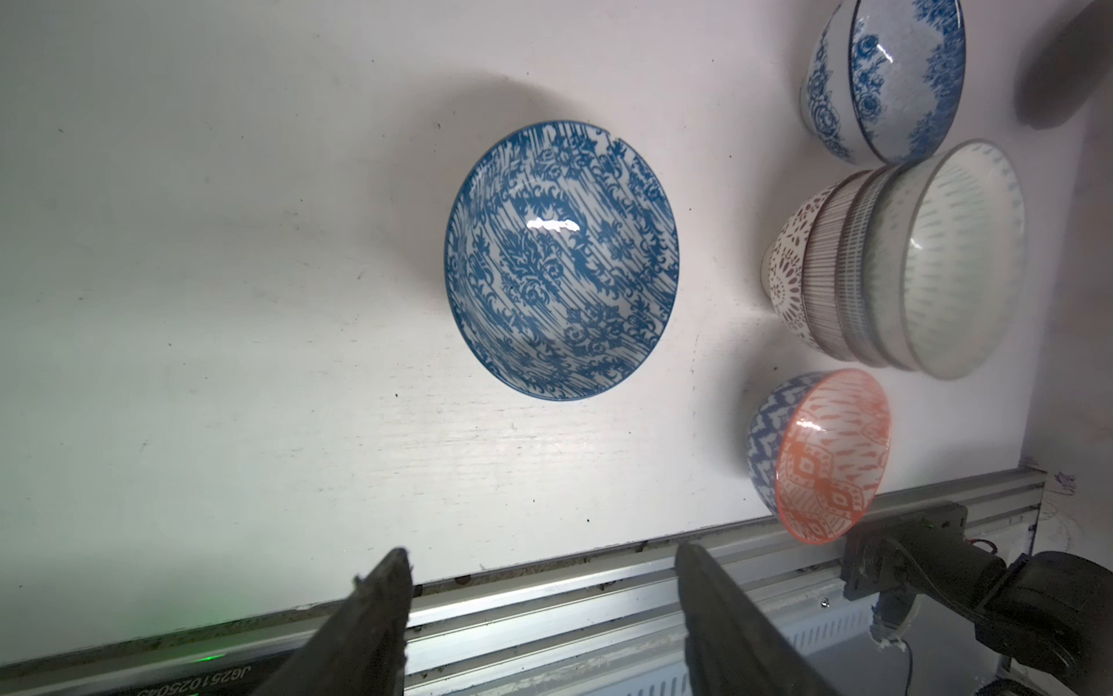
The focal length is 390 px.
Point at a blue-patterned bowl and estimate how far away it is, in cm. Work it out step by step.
Position in the image: (771, 421)
Edge pixels: (756, 489), (799, 375)
Size in the image = √((799 - 756)² + (489 - 375)²) = 122 px
Actual size ≈ 7.9 cm
Depth = focal length · actual size / size in the image = 390 · 7.9 / 122 = 25.3 cm
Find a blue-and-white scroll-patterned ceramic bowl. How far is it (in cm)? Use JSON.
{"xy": [562, 250], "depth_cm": 22.6}
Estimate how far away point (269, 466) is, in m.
0.195
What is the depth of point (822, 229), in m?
0.226
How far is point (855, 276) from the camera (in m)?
0.205
